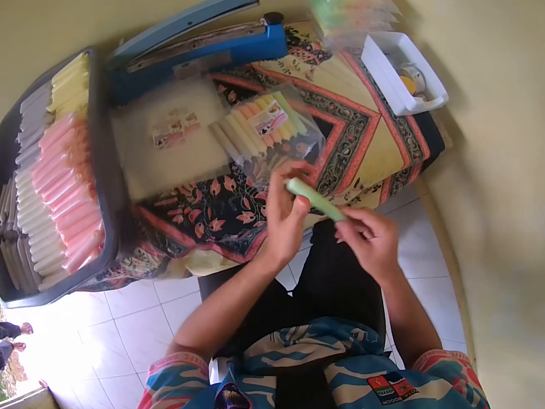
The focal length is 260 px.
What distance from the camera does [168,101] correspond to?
48.2cm

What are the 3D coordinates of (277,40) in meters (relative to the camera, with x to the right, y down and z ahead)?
(0.014, -0.350, 0.464)

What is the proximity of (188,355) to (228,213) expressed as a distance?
0.246 m

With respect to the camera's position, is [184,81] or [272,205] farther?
[184,81]

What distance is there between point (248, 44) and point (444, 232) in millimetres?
820

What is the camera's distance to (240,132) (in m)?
0.458

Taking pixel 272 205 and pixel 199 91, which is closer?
pixel 272 205

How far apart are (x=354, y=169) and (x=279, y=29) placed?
333mm

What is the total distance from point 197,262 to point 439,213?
30.55 inches

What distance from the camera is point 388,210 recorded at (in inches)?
39.52

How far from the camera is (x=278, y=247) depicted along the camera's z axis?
33.4 centimetres

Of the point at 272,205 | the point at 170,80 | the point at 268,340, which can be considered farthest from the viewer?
the point at 170,80

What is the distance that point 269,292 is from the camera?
634mm

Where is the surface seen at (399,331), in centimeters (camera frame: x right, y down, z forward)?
(22.6, 21.9, 36.9)

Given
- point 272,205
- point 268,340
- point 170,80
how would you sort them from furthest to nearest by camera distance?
point 170,80 > point 268,340 > point 272,205

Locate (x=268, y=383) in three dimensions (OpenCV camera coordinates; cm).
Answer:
(-0.2, 21.8, 25.6)

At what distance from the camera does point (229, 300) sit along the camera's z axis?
0.354m

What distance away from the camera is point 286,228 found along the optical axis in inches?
12.54

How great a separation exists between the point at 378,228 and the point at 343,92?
1.059ft

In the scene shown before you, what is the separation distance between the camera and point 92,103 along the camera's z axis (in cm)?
34.5

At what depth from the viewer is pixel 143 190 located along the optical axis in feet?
1.431

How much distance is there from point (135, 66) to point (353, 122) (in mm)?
467
